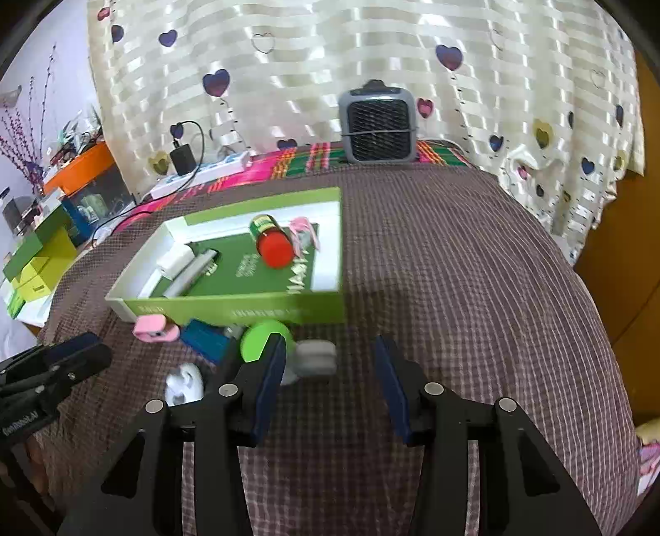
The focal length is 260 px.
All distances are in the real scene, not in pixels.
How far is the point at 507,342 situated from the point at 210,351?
0.695 ft

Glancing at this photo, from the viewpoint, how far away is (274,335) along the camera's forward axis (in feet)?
0.377

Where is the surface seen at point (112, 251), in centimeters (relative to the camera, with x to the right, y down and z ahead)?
(-38.5, -3.2, 33.1)

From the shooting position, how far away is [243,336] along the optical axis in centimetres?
15.7

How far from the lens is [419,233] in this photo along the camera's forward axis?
24.7cm

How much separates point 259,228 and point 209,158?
0.439 meters

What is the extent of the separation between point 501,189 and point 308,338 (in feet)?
1.105

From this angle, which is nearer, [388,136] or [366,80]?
[388,136]

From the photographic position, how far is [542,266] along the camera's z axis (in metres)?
0.183

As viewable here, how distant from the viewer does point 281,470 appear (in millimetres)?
109

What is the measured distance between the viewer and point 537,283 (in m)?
0.171

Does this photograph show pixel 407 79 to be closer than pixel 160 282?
No

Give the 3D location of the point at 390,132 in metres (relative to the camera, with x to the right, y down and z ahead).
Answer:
(0.089, -0.203, 0.335)

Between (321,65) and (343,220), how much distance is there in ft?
1.241

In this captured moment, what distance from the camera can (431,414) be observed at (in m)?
0.066

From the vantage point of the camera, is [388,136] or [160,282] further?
[388,136]

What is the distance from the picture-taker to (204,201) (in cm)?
38.5

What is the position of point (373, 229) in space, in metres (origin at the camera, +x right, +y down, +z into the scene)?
(0.046, -0.040, 0.261)

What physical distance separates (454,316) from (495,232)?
132 millimetres

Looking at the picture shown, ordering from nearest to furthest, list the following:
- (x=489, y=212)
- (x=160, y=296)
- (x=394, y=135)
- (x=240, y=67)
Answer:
(x=160, y=296)
(x=489, y=212)
(x=394, y=135)
(x=240, y=67)

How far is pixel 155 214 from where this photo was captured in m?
0.366

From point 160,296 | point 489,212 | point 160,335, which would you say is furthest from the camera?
point 489,212

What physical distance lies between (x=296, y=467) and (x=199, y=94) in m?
0.670
